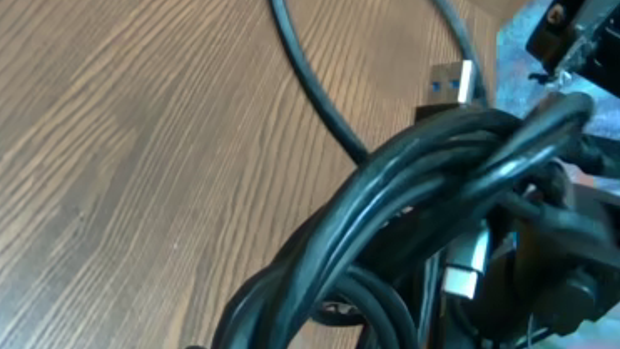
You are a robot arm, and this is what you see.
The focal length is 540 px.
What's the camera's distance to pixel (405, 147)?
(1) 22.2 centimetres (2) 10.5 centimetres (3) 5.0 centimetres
2
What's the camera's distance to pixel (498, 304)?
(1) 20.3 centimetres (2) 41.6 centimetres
2
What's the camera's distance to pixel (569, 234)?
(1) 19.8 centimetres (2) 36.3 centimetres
2
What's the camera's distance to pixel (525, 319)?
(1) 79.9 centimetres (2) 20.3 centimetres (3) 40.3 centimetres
3
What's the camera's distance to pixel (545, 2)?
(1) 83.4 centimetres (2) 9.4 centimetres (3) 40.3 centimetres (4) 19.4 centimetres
1
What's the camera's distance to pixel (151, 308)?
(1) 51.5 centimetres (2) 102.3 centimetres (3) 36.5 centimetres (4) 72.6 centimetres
3
